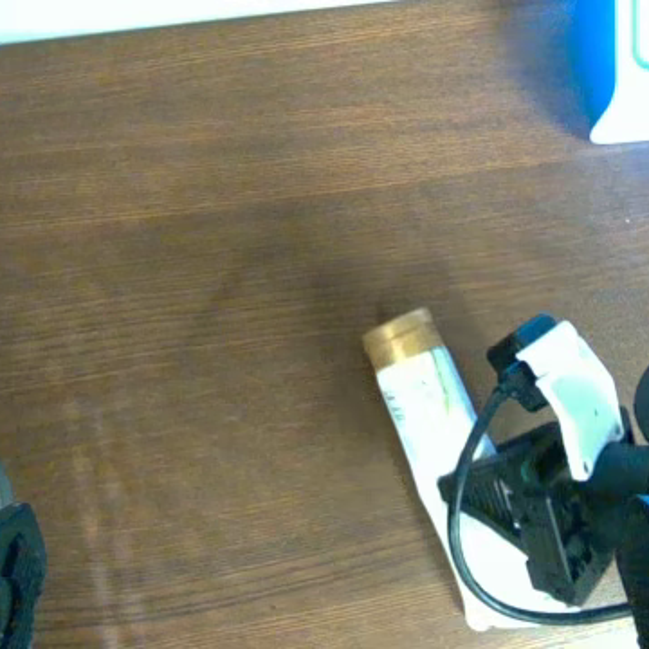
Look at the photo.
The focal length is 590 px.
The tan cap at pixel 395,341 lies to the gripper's right.
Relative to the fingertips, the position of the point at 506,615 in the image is lower.
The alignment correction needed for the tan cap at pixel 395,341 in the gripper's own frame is 1.5in to the right and 4.2in down.
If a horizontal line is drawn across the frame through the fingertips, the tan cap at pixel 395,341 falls above it.
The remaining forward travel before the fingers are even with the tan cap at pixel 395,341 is 10.6in.
